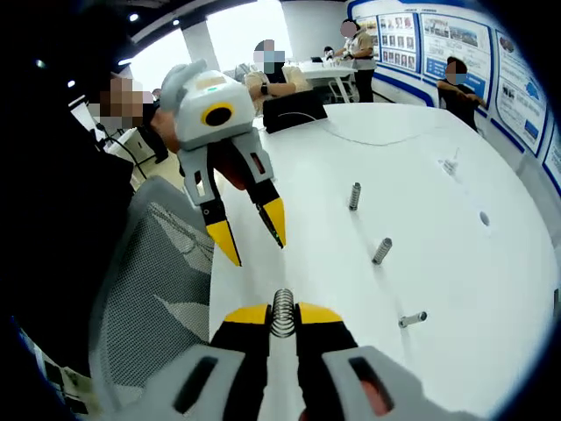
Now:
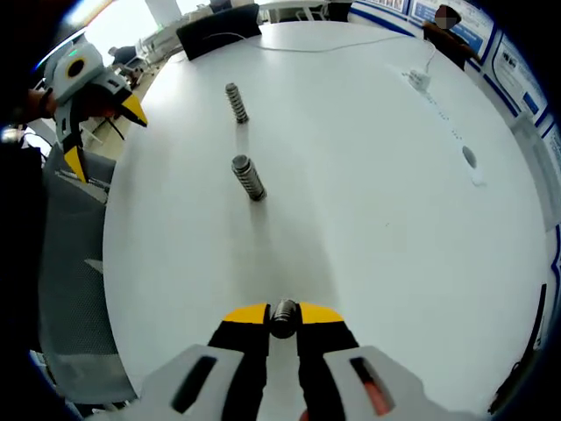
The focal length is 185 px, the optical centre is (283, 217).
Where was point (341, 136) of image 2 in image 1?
[414, 222]
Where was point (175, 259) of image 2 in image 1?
[321, 305]
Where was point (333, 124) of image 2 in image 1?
[408, 213]
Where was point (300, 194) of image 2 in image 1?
[399, 260]
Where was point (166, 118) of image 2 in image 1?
hidden
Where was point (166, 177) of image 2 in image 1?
[298, 244]
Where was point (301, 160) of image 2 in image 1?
[397, 239]
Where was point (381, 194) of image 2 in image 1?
[438, 255]
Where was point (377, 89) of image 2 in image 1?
[426, 180]
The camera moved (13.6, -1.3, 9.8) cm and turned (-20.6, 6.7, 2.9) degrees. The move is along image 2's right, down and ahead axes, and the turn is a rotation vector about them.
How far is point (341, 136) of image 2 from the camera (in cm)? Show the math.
Match in image 1: (414, 222)
Lens distortion: too large to triangulate
Estimated depth ≈ 18.7 cm
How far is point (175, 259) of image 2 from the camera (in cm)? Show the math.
Match in image 1: (321, 305)
Lens distortion: too large to triangulate
Estimated depth ≈ 16.2 cm
